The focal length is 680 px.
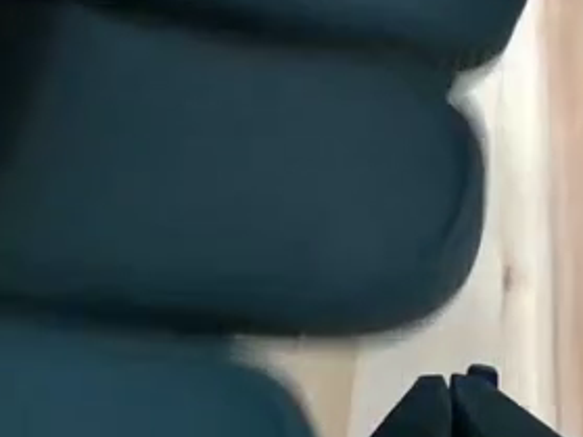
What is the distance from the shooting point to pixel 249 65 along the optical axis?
0.19 metres

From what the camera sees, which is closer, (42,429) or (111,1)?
(42,429)

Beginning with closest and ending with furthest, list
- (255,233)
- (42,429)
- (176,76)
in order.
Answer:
(42,429), (255,233), (176,76)

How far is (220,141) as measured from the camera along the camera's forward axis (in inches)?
7.03

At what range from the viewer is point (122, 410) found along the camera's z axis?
0.14 meters

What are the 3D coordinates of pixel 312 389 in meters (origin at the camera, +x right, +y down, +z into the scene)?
(0.010, 0.083, 0.324)

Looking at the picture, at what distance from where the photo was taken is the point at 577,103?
0.40 m

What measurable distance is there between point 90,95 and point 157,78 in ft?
0.06

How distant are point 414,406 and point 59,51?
15.4cm

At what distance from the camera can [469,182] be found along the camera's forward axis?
0.534ft

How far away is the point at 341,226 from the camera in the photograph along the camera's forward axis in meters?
0.16

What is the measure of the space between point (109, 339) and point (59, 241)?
1.20 inches

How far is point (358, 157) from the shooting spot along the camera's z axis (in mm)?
170

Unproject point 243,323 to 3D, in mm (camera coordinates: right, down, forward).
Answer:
(-10, 23, 150)

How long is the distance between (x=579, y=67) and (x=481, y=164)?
29.1 centimetres

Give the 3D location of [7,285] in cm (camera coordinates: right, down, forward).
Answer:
(-6.2, 1.5, 16.0)

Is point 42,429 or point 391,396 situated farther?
point 391,396

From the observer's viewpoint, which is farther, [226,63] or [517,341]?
[517,341]

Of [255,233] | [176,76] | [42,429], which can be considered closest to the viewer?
[42,429]

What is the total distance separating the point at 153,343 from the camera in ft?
0.48

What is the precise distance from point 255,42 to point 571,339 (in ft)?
0.73

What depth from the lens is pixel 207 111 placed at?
0.604 feet

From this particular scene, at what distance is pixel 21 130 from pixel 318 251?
85 mm
